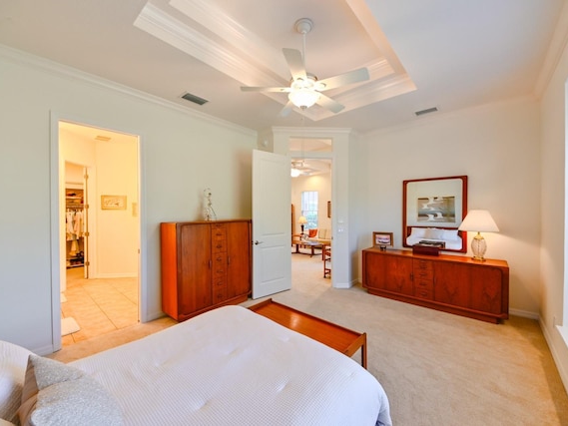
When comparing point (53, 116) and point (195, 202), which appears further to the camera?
point (195, 202)

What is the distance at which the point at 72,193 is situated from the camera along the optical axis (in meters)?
6.28

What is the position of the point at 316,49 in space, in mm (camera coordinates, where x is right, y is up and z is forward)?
(337, 1644, 2497)

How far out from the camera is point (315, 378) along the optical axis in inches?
45.3

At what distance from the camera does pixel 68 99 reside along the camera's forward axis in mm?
2557

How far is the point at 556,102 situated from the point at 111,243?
6.98 metres

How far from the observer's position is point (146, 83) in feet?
9.16

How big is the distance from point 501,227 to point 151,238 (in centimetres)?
454

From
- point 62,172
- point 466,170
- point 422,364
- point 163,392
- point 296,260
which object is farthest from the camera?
point 296,260

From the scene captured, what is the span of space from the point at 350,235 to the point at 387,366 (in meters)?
2.37

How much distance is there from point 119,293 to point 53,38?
3519mm

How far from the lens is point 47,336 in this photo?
8.01 feet

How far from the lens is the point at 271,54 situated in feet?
8.43

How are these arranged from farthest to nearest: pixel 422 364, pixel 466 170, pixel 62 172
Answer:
pixel 62 172
pixel 466 170
pixel 422 364

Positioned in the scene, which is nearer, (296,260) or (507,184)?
(507,184)

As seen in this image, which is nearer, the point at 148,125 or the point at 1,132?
the point at 1,132

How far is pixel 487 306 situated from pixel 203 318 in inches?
125

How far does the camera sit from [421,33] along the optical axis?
199cm

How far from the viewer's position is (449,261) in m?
3.16

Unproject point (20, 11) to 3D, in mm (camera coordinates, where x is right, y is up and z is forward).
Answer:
(-1855, 1423, 1822)

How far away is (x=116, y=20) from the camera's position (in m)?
1.89

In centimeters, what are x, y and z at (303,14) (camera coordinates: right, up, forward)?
(17, 164, 206)

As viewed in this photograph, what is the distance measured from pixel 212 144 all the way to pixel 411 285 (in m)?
3.58
